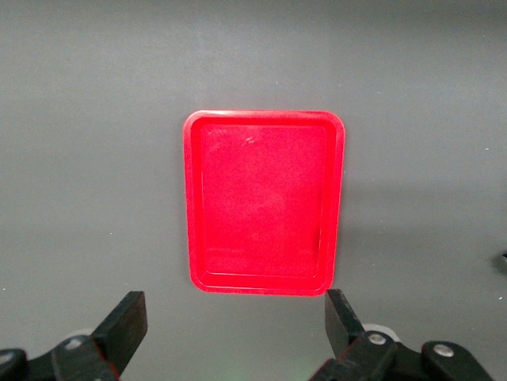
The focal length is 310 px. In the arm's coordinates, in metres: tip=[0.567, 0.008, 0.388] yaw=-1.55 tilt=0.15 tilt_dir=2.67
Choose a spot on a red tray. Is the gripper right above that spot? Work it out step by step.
Red tray: at (263, 170)
Where the gripper would land: (265, 181)
Gap right in the image ≈ -0.004 m
Gap up in the image ≈ 0.020 m
Image right, in the arm's axes = (cos(yaw), sin(yaw)) = (cos(-1.55), sin(-1.55)) = (0.021, -1.000)
Image up, in the arm's axes = (-sin(yaw), cos(yaw)) = (1.000, 0.021)
Move = gap right * image right + gap up * image up = -0.004 * (0.021, -1.000) + 0.020 * (1.000, 0.021) = (0.020, 0.004) m
New position = tip + move = (0.567, 0.008) + (0.020, 0.004) = (0.587, 0.012) m
Distance to move = sqrt(0.020^2 + 0.004^2) = 0.02040 m
Lined up (within 0.02 m)? 0.02040 >= 0.02, so no
